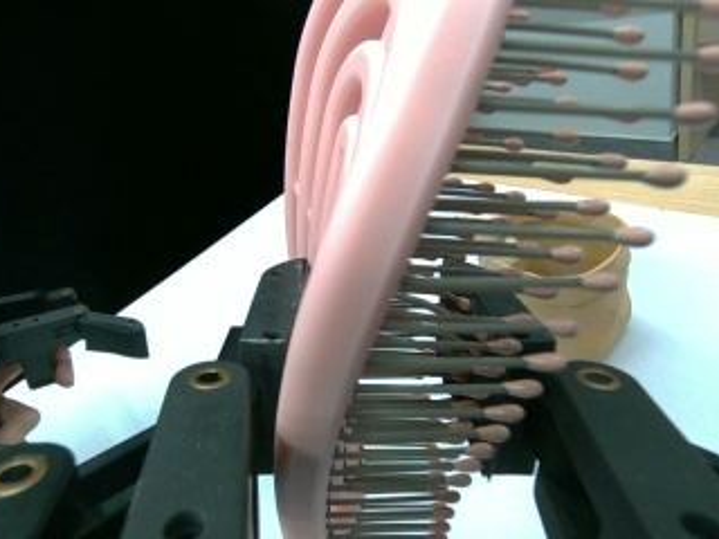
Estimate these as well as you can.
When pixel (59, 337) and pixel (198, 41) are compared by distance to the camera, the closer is pixel (59, 337).
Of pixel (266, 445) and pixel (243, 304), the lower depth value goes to pixel (266, 445).
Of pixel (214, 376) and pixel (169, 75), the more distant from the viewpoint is pixel (169, 75).
